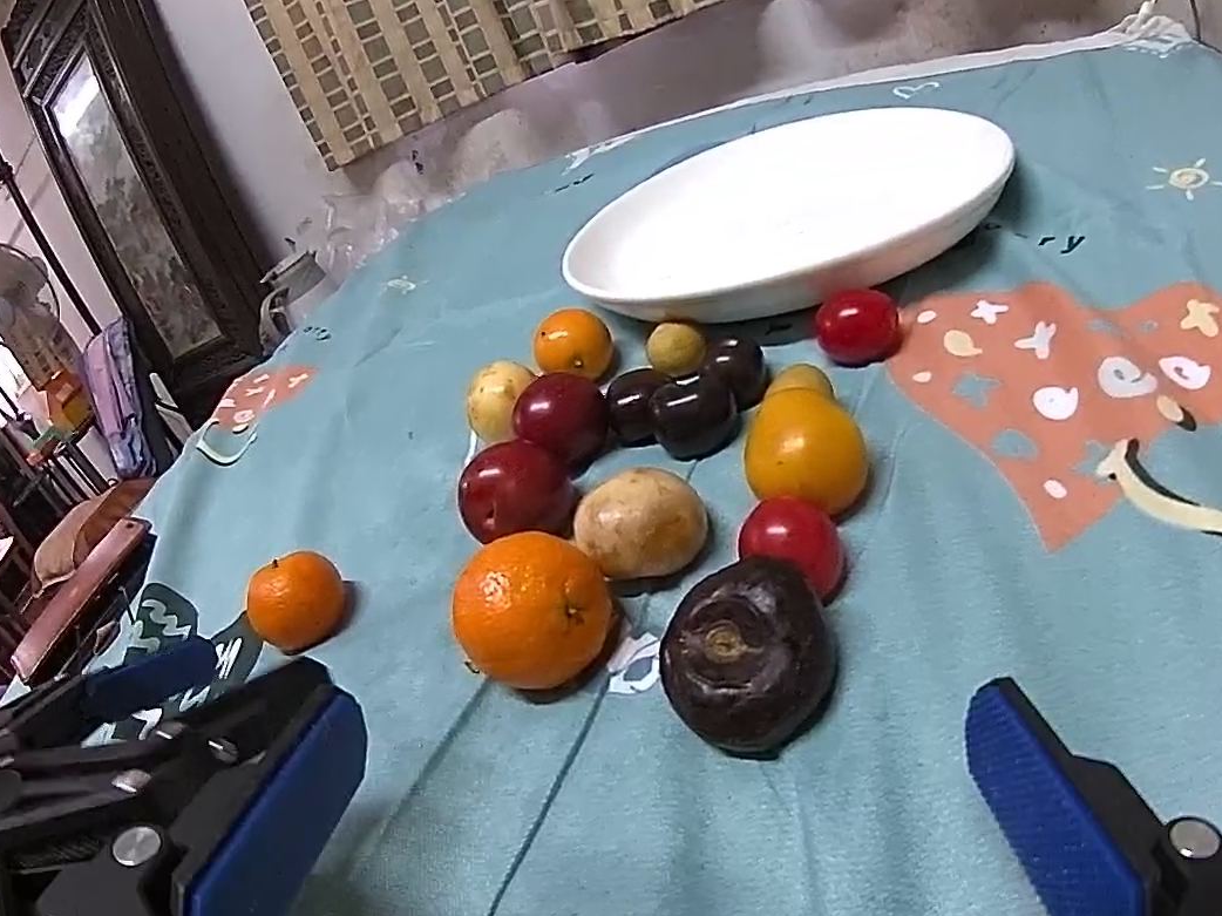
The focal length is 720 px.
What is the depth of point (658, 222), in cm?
44.8
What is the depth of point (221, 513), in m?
0.40
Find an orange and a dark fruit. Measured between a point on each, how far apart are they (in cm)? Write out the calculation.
Orange: at (530, 608), depth ≈ 19.1 cm
Dark fruit: at (746, 656), depth ≈ 16.6 cm
Offset across the image ≈ 5.6 cm
Depth offset = 19.1 - 16.6 = 2.5 cm
Straight-line distance = sqrt(offset across the image^2 + depth offset^2) = sqrt(5.6^2 + 2.5^2) = 6.1 cm
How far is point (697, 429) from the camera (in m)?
0.26
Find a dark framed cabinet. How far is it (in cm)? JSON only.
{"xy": [117, 150], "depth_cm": 122.7}
